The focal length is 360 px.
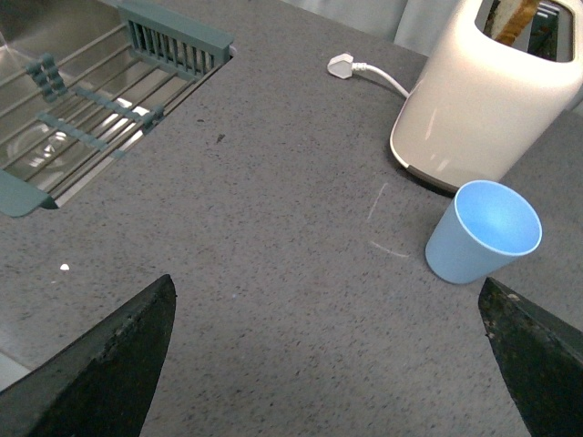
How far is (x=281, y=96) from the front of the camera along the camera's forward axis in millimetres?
500

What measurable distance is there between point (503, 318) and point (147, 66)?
0.658 metres

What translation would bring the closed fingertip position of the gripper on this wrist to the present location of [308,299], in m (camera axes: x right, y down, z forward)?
(0.005, 0.051, 0.229)

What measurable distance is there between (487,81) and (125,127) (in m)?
0.446

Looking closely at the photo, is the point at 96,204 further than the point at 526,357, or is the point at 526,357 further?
the point at 96,204

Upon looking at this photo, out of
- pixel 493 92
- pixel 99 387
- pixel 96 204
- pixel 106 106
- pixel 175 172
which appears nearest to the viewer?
pixel 99 387

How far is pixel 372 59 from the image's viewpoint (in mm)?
585

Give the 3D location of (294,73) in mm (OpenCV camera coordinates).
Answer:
(5, -223, 536)

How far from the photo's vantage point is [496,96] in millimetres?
323

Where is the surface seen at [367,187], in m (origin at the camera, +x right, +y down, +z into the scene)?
(0.088, -0.043, 0.421)

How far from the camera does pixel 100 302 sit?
30.6 cm

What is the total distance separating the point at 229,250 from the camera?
1.149ft

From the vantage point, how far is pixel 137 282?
32.0 centimetres

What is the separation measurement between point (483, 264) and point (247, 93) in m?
0.360

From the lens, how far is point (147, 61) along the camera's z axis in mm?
610

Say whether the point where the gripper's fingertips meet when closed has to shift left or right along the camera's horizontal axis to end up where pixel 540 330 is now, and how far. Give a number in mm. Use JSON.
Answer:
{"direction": "right", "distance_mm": 44}

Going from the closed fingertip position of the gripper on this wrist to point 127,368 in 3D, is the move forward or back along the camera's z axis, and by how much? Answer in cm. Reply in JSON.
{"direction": "back", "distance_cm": 2.6}

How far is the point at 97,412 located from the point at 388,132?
0.474 m

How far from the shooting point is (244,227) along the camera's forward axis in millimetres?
367

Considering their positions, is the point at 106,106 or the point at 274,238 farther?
the point at 106,106

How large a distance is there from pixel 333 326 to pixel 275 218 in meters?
0.124

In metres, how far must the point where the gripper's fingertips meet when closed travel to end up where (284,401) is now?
0.214

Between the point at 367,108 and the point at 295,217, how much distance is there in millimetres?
221

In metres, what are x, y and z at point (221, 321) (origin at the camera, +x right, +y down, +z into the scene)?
(-0.059, 0.083, 0.309)

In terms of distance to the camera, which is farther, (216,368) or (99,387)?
(216,368)

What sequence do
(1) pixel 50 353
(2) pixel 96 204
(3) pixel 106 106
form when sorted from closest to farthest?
(1) pixel 50 353 → (2) pixel 96 204 → (3) pixel 106 106

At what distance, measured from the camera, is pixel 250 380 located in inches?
11.23
